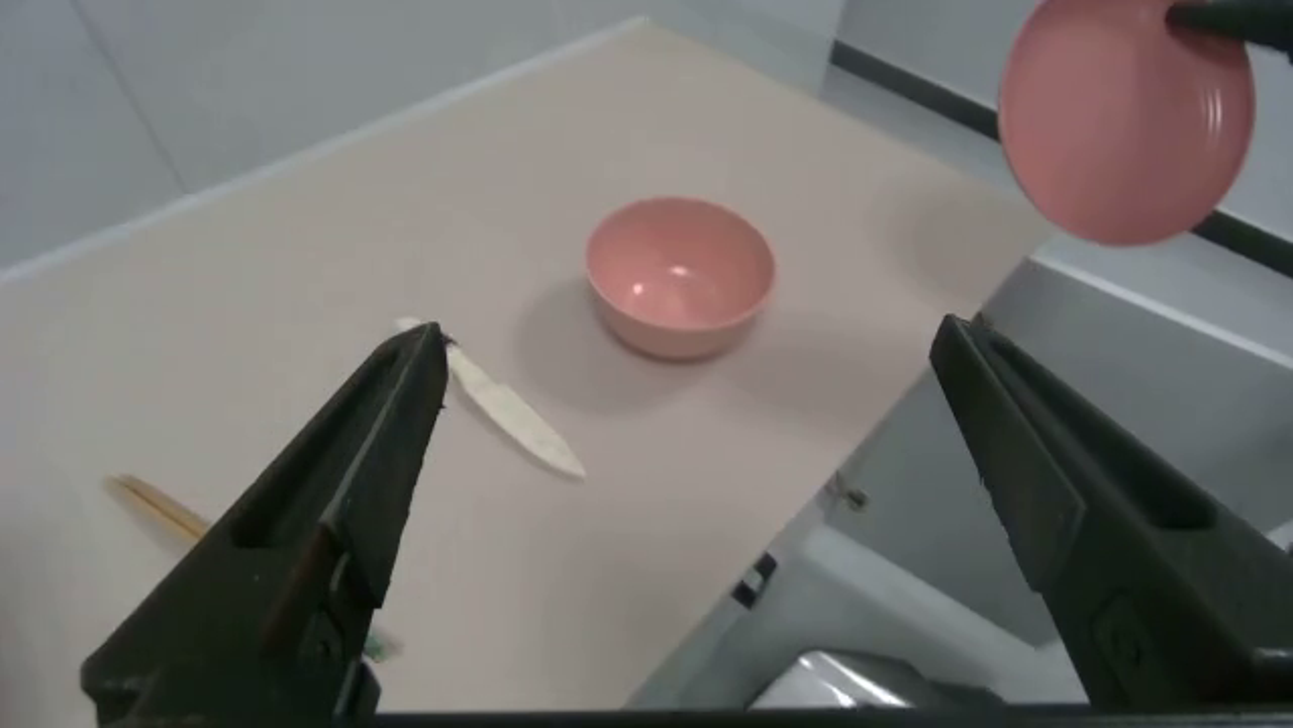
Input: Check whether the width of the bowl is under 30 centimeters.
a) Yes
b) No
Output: a)
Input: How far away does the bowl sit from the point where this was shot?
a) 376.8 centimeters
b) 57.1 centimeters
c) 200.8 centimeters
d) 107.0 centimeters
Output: b)
